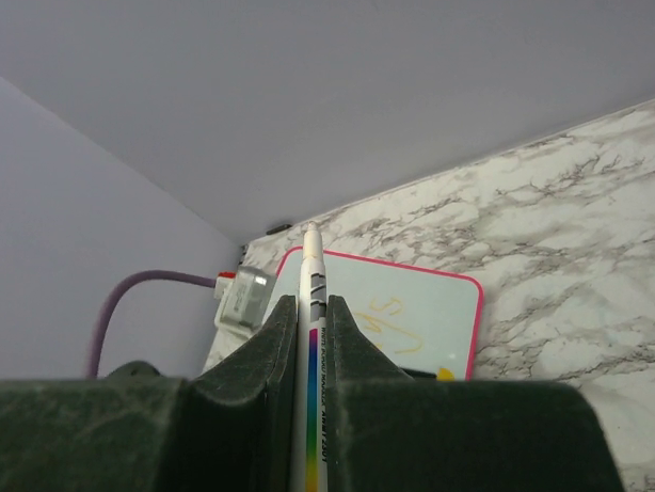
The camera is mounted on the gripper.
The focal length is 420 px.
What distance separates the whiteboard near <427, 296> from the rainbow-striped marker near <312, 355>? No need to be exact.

Around 482 mm.

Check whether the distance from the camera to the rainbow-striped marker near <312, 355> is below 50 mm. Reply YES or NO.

NO.

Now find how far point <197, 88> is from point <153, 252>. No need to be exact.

Around 393 mm.

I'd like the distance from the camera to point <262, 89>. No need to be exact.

Around 730 mm.

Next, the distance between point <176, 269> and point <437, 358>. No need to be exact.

Around 683 mm.

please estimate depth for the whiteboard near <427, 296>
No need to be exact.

Around 577 mm.

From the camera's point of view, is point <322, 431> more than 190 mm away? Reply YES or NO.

NO.

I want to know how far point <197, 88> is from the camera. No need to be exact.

Around 754 mm.

